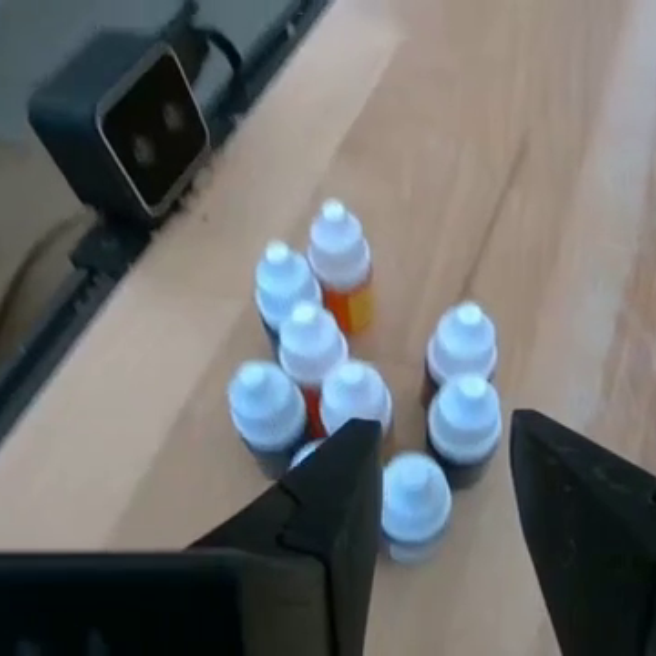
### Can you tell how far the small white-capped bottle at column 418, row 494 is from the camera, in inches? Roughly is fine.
About 5 inches.

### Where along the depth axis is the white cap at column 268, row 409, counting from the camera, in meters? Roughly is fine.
About 0.14 meters.

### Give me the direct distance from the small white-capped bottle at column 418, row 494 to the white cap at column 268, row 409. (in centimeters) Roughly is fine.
About 4 centimeters.

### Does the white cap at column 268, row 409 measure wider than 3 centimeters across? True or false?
False.

